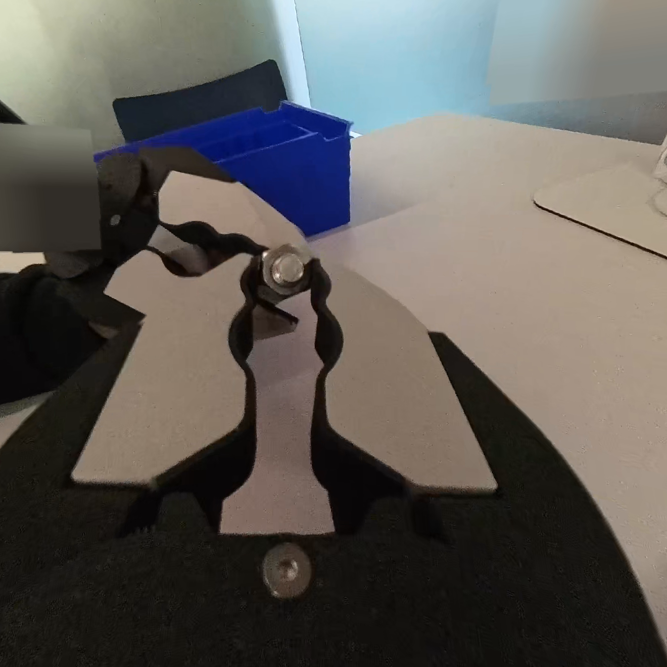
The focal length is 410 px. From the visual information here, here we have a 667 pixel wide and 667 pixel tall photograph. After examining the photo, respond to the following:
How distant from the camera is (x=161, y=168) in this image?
0.601 feet

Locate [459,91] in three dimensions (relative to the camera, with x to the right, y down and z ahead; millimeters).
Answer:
(212, -426, 691)

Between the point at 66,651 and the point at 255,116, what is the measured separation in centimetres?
54.7

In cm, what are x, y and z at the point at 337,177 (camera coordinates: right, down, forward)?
(0.1, -15.3, 37.6)

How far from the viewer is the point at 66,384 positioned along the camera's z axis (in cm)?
7.3

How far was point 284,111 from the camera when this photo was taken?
49.1 cm

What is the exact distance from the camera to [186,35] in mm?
1045

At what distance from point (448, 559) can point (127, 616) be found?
1.48 inches

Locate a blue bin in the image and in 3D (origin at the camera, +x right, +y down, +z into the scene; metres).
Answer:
[287, 178], at (-0.045, -0.145, 0.355)

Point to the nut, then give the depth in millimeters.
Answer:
[285, 275], 122 millimeters

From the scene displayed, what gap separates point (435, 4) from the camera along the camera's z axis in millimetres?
648

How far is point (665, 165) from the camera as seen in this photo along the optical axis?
384mm

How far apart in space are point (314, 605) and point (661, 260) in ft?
1.152

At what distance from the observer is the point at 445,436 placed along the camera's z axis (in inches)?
2.92

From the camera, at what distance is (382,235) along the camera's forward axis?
38.9 centimetres

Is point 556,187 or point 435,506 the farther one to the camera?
point 556,187

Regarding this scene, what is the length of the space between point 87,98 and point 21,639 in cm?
138.4

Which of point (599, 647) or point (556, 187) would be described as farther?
point (556, 187)
